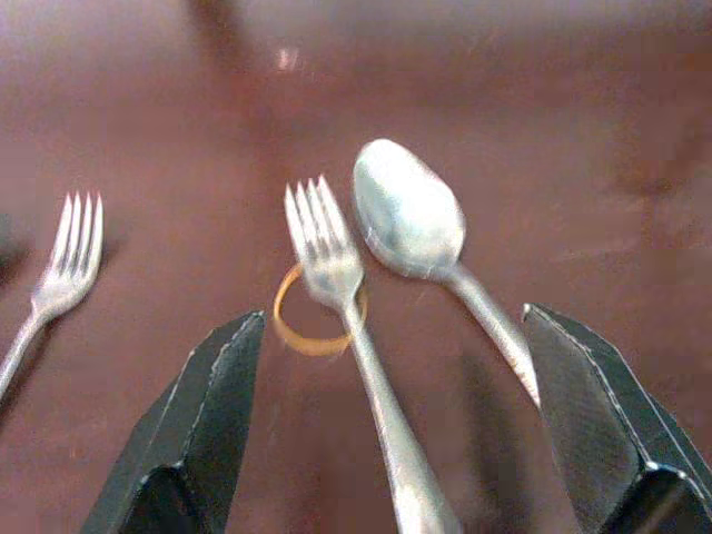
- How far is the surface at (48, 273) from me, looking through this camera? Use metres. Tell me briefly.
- The range from the camera to the surface at (48, 273) is 0.181 metres.
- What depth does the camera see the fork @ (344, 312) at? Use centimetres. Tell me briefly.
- The fork @ (344, 312) appears at a camera distance of 15.9 centimetres.
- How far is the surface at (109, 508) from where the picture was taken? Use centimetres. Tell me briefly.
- From the lens, the surface at (109, 508) is about 6.1 centimetres away.
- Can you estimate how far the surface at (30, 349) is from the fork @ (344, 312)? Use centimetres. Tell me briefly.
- The vector from the fork @ (344, 312) to the surface at (30, 349) has a length of 11.4 centimetres.
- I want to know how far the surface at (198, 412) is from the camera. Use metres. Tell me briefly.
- The camera is separated from the surface at (198, 412) by 0.071 metres.
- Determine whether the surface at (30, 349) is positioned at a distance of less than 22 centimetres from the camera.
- Yes.
